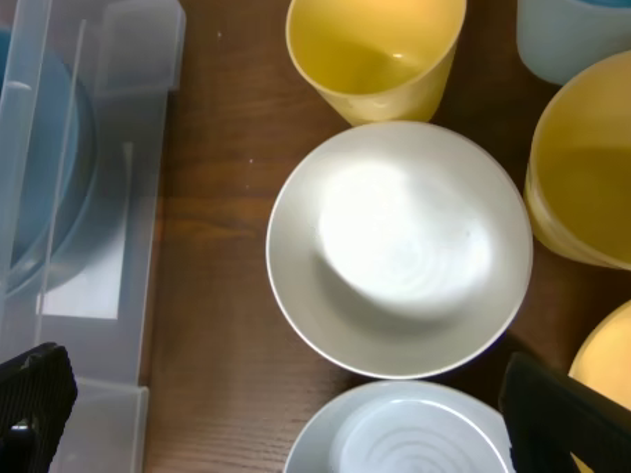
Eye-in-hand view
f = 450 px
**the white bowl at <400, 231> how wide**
Approx. 4.7 inches.

